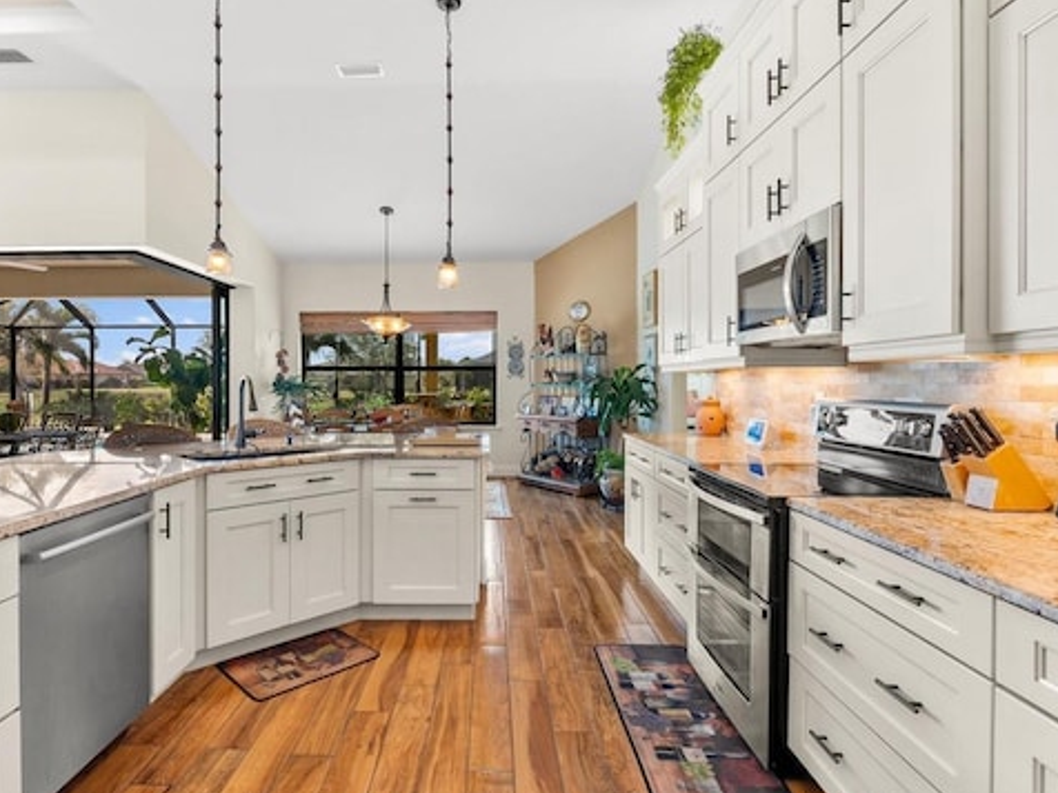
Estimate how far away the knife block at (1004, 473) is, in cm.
166.3
